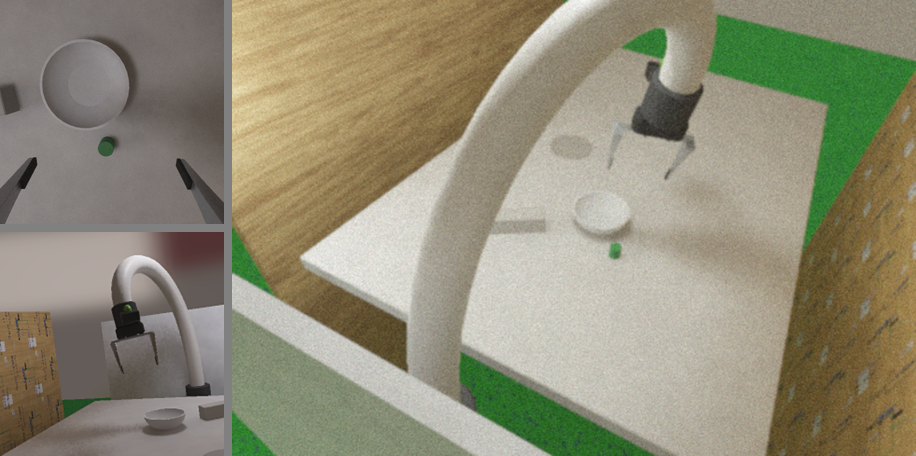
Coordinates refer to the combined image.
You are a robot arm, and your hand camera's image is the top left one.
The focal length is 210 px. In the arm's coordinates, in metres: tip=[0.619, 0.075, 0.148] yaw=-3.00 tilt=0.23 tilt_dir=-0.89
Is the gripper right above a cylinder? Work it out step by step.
Cylinder: pixel (106, 146)
Spot straight below the gripper: (120, 115)
Error right in the picture ≈ -0.016 m
Error up in the picture ≈ -0.036 m
Picture right, in the arm's axes = (cos(yaw), sin(yaw)) = (cos(-3.00), sin(-3.00)) = (-0.990, -0.141)
Picture up, in the arm's axes = (-sin(yaw), cos(yaw)) = (0.141, -0.990)
Move = error right × picture right + error up × picture up = -0.016 × (-0.990, -0.141) + (-0.036) × (0.141, -0.990) = (0.011, 0.038) m
Target = tip + move = (0.619, 0.075) + (0.011, 0.038) = (0.630, 0.113) m
Length of the move = √(0.011² + 0.038²) = 0.040 m
Lined up (within 0.02 m)? 0.040 ≥ 0.02, so no
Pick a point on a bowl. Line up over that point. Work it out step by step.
Bowl: pixel (84, 84)
Spot straight below the gripper: (120, 115)
Error right in the picture ≈ -0.049 m
Error up in the picture ≈ 0.041 m
Picture right, in the arm's axes = (cos(yaw), sin(yaw)) = (cos(-3.00), sin(-3.00)) = (-0.990, -0.141)
Picture up, in the arm's axes = (-sin(yaw), cos(yaw)) = (0.141, -0.990)
Move = error right × picture right + error up × picture up = -0.049 × (-0.990, -0.141) + 0.041 × (0.141, -0.990) = (0.054, -0.034) m
Target = tip + move = (0.619, 0.075) + (0.054, -0.034) = (0.673, 0.041) m
Length of the move = √(0.054² + (-0.034)²) = 0.064 m
Lined up before moving (within 0.02 m)? 0.064 ≥ 0.02, so no
